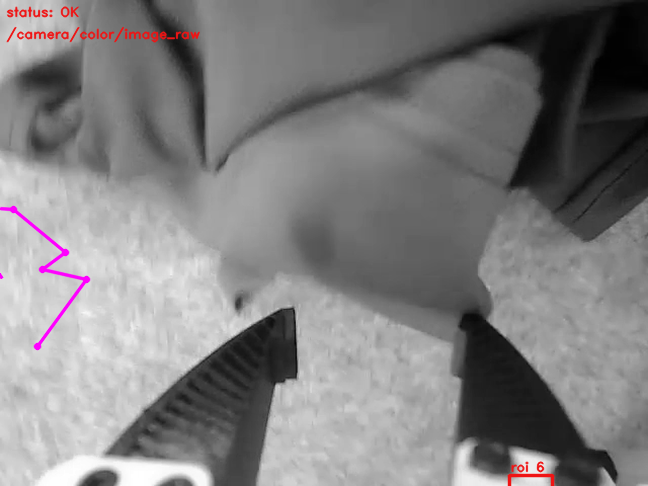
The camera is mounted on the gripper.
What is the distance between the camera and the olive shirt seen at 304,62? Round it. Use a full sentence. The distance from the camera to the olive shirt seen at 304,62 comes out to 11cm.
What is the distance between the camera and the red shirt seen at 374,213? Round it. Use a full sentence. The red shirt seen at 374,213 is at a depth of 12cm.
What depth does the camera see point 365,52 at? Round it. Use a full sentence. As far as I can tell, point 365,52 is 10cm from the camera.
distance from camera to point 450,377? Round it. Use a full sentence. From where the picture was taken, point 450,377 is about 21cm away.
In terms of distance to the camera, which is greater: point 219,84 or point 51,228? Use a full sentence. Of point 219,84 and point 51,228, the one farther from the camera is point 51,228.
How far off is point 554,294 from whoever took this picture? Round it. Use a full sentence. Seen from the camera, point 554,294 lies at a depth of 19cm.
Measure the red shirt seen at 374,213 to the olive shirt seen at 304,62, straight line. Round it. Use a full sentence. From the red shirt seen at 374,213 to the olive shirt seen at 304,62 it is 4cm.
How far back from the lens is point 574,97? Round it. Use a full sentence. The scene depth at point 574,97 is 10cm.
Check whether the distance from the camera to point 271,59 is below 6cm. Nope
